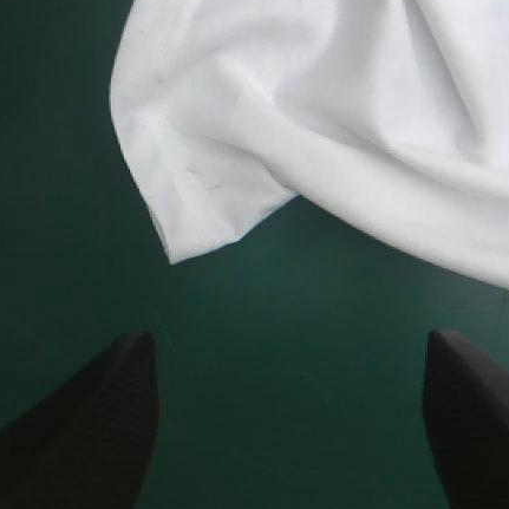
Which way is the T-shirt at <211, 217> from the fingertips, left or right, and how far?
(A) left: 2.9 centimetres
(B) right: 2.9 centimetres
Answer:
A
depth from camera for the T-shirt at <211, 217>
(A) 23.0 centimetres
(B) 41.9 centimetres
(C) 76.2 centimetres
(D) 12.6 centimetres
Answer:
A
